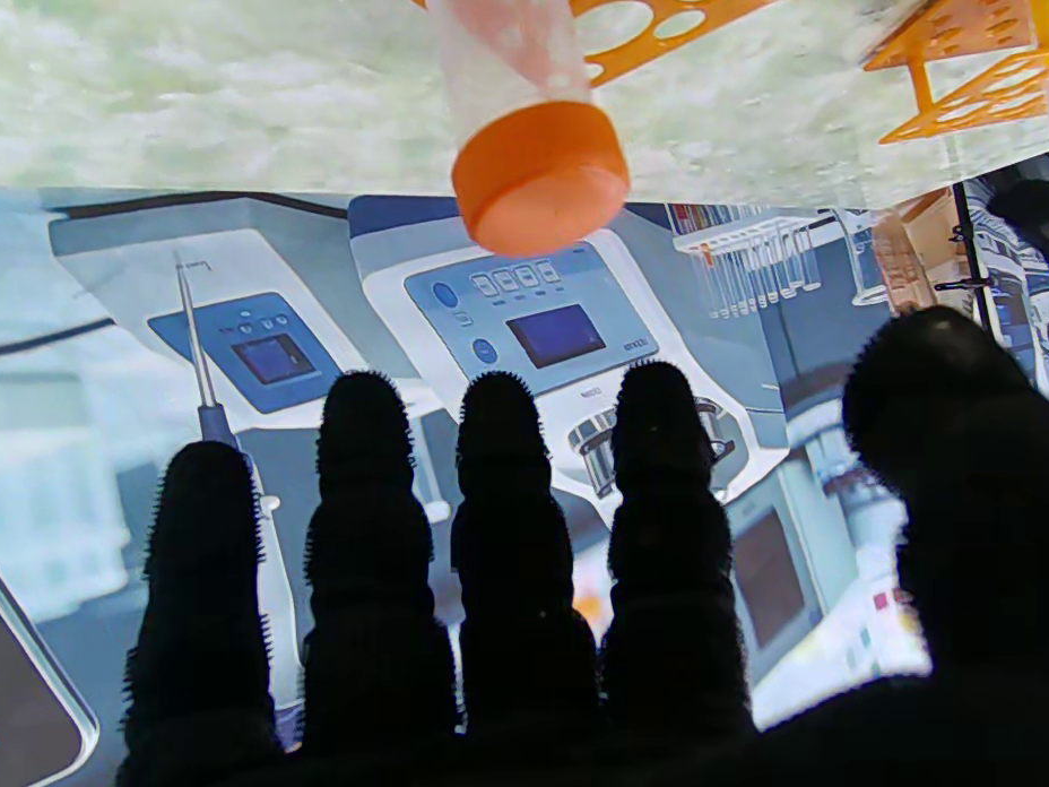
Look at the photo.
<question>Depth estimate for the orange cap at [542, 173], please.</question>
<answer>11.2 cm</answer>
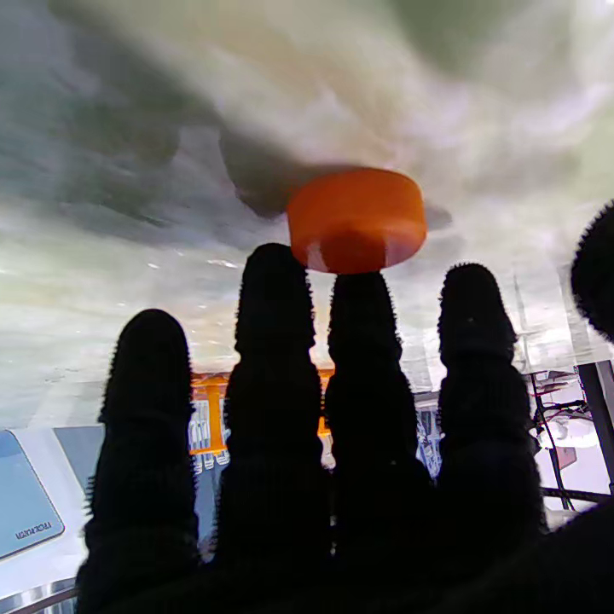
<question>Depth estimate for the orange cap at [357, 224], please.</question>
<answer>10.1 cm</answer>
